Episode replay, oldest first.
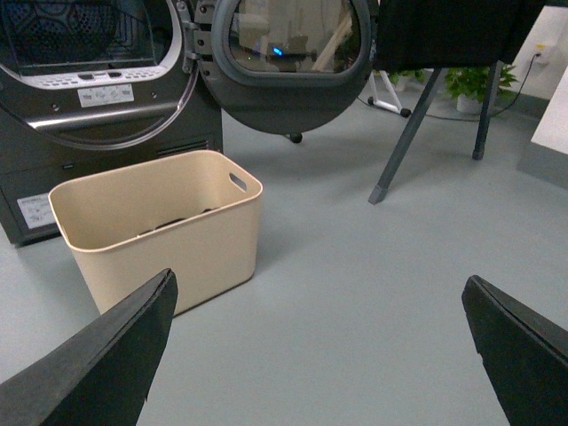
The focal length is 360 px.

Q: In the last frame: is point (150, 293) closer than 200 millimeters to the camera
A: Yes
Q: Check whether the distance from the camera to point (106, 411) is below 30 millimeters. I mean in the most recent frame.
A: No
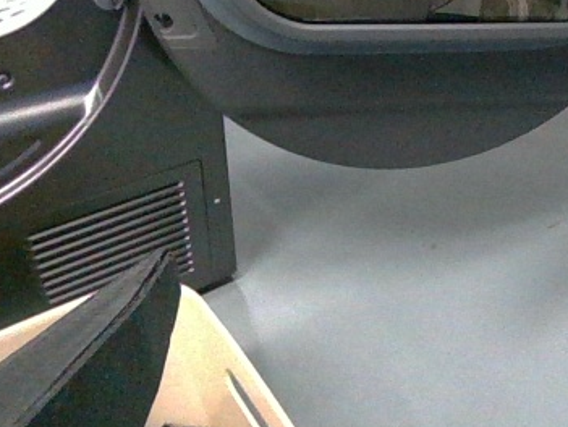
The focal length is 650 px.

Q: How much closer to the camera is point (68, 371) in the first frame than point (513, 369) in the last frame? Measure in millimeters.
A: 648 millimeters
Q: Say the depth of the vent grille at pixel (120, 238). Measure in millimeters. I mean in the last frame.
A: About 699 millimeters
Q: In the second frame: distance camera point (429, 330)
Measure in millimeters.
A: About 765 millimeters
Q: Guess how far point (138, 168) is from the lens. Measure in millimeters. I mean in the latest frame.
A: About 667 millimeters
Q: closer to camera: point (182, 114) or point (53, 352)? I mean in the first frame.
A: Point (53, 352)
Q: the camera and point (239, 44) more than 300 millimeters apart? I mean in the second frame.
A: Yes
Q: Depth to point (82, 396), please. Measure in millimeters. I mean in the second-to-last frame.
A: About 62 millimeters
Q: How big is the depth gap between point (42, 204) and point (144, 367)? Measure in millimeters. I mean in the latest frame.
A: About 546 millimeters
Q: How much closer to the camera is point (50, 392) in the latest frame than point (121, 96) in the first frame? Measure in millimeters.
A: 820 millimeters
